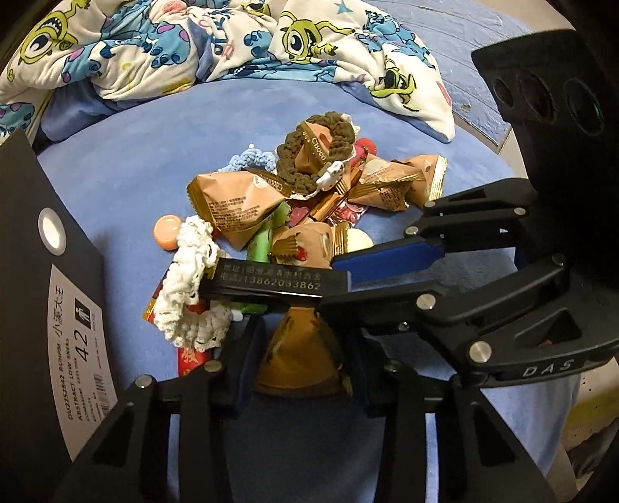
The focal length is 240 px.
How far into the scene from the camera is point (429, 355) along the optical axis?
0.12 meters

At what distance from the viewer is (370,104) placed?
1.093 feet

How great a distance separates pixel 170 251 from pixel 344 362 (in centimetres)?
13.2

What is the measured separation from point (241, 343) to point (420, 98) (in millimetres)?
406

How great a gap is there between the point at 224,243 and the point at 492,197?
168 millimetres

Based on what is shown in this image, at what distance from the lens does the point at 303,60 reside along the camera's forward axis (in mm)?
423

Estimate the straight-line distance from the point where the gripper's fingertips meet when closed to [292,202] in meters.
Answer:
0.08

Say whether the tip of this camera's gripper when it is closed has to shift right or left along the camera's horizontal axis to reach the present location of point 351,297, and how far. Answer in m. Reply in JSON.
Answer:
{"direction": "right", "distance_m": 0.020}

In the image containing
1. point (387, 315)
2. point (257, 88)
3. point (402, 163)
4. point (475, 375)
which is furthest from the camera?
point (257, 88)

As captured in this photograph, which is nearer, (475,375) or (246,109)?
(475,375)

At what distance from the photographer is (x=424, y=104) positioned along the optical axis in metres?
0.28

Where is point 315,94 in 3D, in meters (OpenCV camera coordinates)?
(0.021, -0.288, 0.345)

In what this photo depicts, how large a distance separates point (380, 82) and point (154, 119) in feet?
1.29

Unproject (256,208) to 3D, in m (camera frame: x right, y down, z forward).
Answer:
(-0.025, -0.027, 0.122)

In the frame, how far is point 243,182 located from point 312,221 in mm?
52

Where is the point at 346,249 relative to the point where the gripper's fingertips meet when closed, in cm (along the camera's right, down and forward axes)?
(2.6, -4.1, 1.0)

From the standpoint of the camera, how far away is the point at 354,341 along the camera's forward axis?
0.09 m

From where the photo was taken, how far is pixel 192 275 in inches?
3.50

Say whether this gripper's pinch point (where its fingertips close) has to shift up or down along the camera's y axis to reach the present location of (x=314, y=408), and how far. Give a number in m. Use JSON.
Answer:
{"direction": "down", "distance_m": 0.041}

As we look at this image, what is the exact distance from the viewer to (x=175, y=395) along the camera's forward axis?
63 mm

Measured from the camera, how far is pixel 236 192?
0.12 metres

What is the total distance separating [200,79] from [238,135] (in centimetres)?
36.4

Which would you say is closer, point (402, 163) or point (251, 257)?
point (251, 257)

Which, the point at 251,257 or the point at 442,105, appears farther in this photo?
the point at 442,105

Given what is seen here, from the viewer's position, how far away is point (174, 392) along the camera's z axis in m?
0.06

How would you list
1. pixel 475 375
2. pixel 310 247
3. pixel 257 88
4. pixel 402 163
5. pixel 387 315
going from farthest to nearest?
1. pixel 257 88
2. pixel 402 163
3. pixel 310 247
4. pixel 387 315
5. pixel 475 375

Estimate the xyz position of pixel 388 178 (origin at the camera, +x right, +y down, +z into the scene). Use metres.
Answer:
(0.060, -0.057, 0.154)
